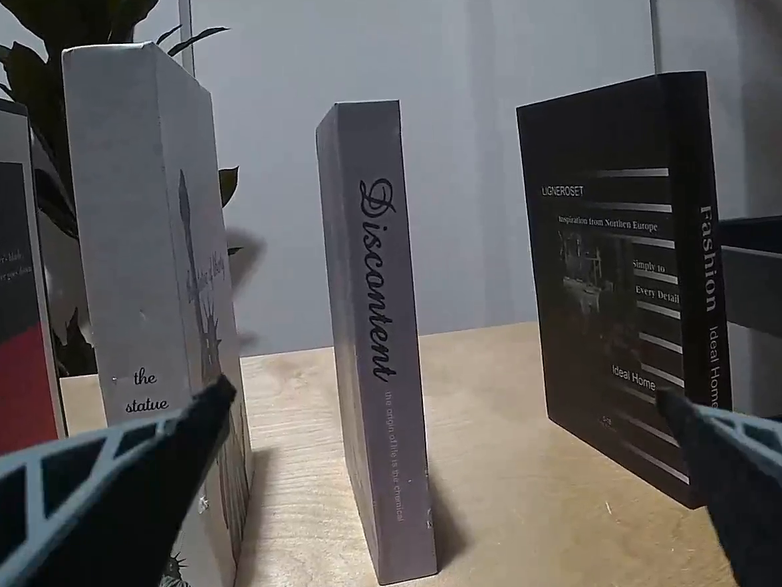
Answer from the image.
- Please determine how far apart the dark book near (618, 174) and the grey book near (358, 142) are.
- About 0.168 m
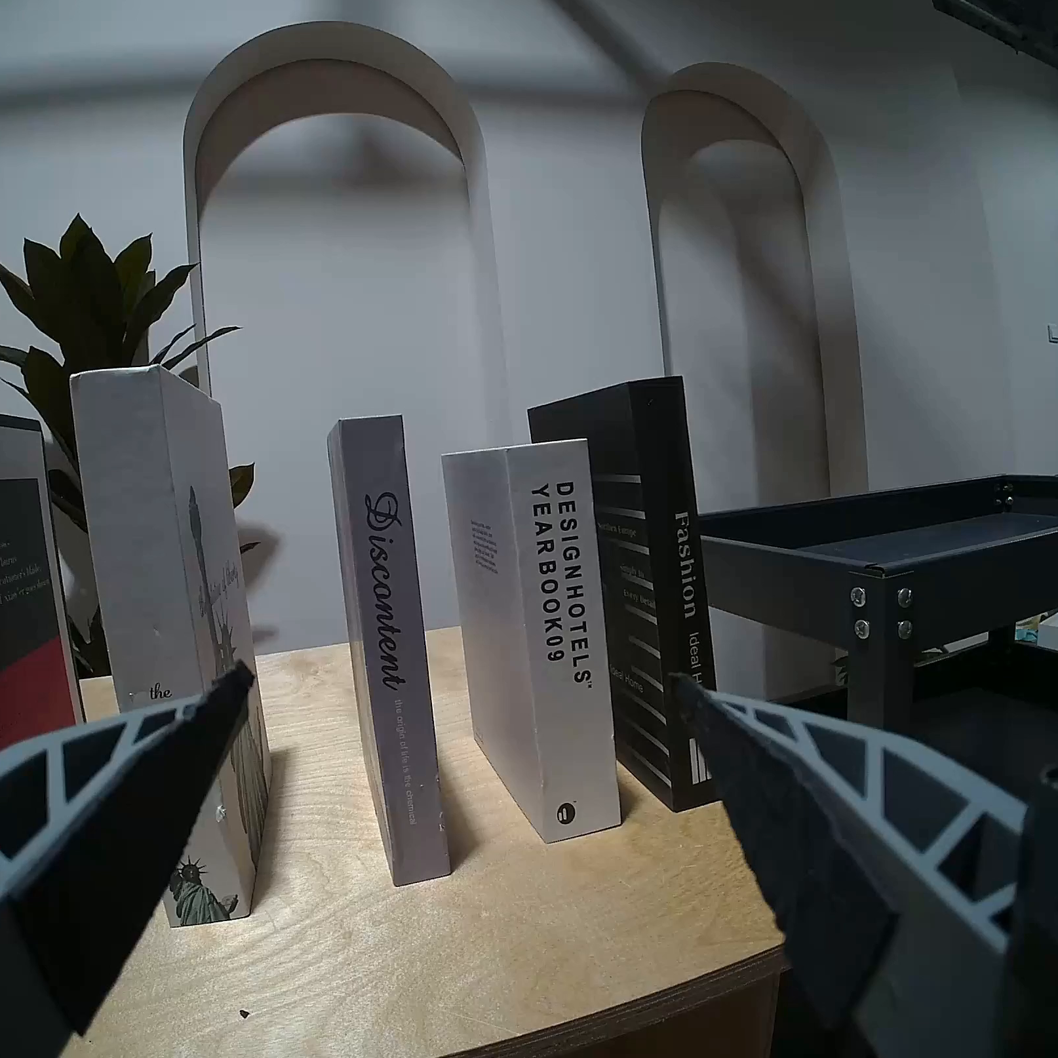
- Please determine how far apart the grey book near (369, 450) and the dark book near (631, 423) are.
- About 0.144 m
